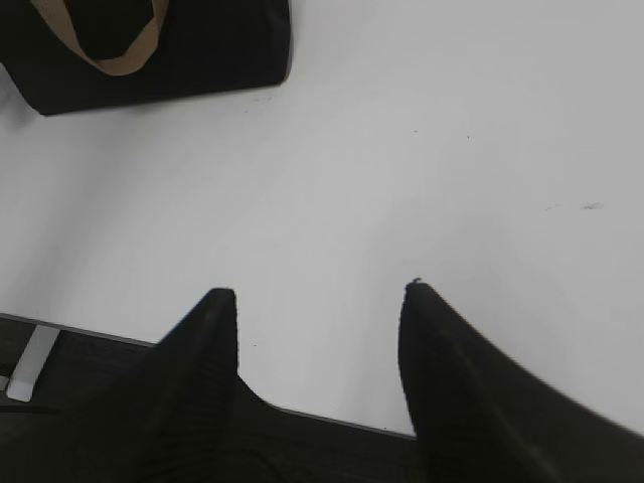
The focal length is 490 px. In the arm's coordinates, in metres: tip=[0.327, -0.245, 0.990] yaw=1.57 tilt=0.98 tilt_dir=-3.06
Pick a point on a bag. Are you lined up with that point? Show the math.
Bag: pixel (74, 54)
Going straight down, the gripper lands at: (356, 447)
Error right in the picture ≈ -0.220 m
Error up in the picture ≈ 0.305 m
Picture right, in the arm's axes = (cos(yaw), sin(yaw)) = (cos(1.57), sin(1.57)) = (0.001, 1.000)
Picture up, in the arm's axes = (-sin(yaw), cos(yaw)) = (-1.000, 0.001)
Move = error right × picture right + error up × picture up = -0.220 × (0.001, 1.000) + 0.305 × (-1.000, 0.001) = (-0.305, -0.220) m
Target = tip + move = (0.327, -0.245) + (-0.305, -0.220) = (0.022, -0.465) m
Distance to move = √((-0.305)² + (-0.220)²) = 0.376 m
Lined up (within 0.02 m)? 0.376 ≥ 0.02, so no
